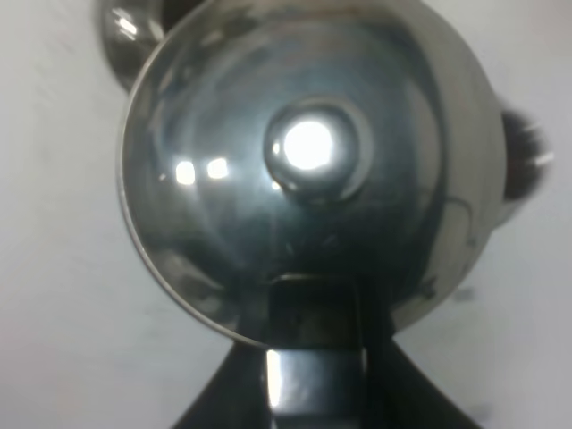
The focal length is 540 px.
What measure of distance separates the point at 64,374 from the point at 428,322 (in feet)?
0.68

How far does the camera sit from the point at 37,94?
26.0cm

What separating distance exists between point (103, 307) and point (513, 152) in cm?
24.2

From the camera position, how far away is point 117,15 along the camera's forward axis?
0.27m

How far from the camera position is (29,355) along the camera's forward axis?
259mm

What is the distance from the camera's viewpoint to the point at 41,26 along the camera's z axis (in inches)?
10.29

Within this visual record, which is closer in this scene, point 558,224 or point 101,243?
point 101,243

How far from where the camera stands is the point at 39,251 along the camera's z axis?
10.26 inches

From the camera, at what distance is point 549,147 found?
375mm

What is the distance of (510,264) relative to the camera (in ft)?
1.18

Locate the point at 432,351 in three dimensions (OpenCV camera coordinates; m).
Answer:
(0.088, 0.084, 0.337)

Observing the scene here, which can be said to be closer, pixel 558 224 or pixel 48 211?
pixel 48 211

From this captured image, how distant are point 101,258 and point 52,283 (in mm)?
25

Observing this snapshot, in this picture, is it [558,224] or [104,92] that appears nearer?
[104,92]

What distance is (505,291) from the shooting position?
35.9 cm

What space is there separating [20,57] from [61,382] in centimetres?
15.5

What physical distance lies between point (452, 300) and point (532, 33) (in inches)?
7.44

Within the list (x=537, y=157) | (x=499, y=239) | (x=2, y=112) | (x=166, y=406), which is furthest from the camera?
(x=499, y=239)

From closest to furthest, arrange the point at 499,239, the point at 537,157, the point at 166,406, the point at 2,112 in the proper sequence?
the point at 2,112 → the point at 166,406 → the point at 537,157 → the point at 499,239

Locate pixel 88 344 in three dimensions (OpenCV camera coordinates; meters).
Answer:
(-0.098, 0.063, 0.268)

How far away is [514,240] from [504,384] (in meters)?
0.09

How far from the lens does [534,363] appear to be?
365 millimetres

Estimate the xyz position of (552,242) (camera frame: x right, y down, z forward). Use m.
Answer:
(0.180, 0.018, 0.375)
